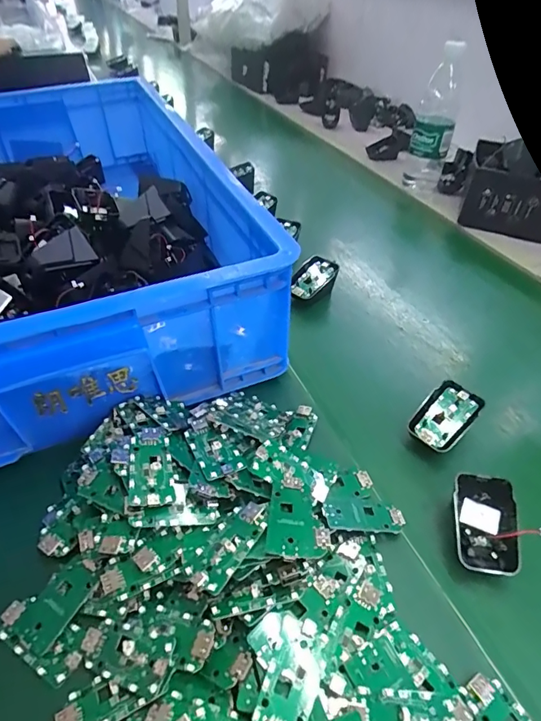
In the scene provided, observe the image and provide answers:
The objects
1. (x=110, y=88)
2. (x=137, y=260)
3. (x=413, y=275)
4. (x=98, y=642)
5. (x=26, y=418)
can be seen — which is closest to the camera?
(x=98, y=642)

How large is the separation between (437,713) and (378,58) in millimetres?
1537

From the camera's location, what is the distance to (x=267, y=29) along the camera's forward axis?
1.399 metres

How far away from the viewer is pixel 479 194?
2.329 ft

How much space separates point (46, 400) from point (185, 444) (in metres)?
0.120

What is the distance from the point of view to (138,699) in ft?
0.872

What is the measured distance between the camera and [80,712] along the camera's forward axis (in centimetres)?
26.6

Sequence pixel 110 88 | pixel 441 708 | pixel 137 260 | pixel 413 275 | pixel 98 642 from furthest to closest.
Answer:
1. pixel 413 275
2. pixel 110 88
3. pixel 137 260
4. pixel 98 642
5. pixel 441 708

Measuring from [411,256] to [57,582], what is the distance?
0.831 m

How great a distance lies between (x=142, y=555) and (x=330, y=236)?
2.050 m

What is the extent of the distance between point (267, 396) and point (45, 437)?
0.670ft

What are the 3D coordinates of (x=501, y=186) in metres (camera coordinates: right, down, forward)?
(0.356, -0.269, 0.691)

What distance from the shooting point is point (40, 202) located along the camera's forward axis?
52.4 cm

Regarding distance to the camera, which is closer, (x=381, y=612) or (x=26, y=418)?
(x=381, y=612)

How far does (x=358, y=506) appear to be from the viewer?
0.354 metres

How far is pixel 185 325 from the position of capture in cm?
37.8

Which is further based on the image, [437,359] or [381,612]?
[437,359]

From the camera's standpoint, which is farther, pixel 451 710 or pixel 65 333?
pixel 65 333

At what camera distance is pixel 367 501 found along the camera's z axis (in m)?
0.361

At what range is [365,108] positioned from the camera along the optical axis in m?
1.292

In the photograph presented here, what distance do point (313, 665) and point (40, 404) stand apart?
0.276 m

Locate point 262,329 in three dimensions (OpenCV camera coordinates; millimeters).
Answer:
(-7, -29, 419)

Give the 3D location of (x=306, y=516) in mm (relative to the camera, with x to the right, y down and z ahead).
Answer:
(26, 111, 317)
